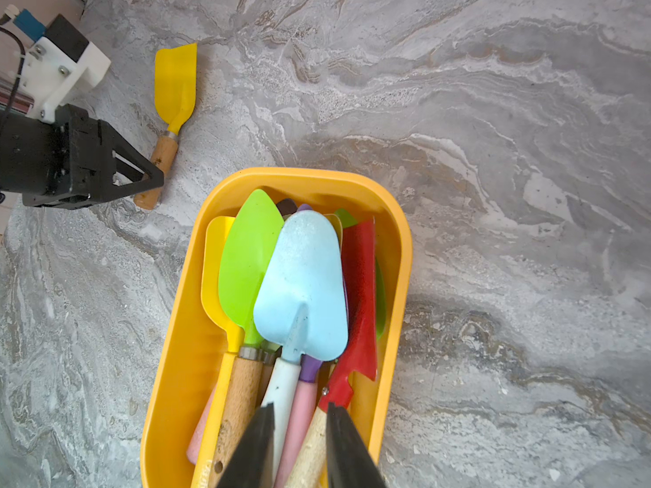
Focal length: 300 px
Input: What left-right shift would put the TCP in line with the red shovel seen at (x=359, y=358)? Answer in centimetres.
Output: About 3.4 centimetres right.
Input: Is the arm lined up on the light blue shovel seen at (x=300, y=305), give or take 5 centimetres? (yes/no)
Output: Yes
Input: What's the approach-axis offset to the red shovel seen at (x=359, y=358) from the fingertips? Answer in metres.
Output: Approximately 0.074 metres.
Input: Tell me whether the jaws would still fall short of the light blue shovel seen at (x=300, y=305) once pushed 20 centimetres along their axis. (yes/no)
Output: No
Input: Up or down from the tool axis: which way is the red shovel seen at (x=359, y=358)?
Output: For pointing at the red shovel seen at (x=359, y=358), the required vertical shift in the tool frame is down.
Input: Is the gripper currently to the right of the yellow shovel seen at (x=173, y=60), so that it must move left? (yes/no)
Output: Yes
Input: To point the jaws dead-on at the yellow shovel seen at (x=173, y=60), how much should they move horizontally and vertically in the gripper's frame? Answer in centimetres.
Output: It's 15.6 centimetres left and 12.2 centimetres up in the gripper's frame.
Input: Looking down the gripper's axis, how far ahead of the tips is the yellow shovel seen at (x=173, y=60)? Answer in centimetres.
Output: 34.8 centimetres from the fingertips.
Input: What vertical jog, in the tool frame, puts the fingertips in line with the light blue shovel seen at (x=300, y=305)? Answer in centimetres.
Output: It's 3.8 centimetres down in the gripper's frame.
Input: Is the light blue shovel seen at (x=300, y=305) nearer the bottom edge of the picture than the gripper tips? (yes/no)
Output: No.
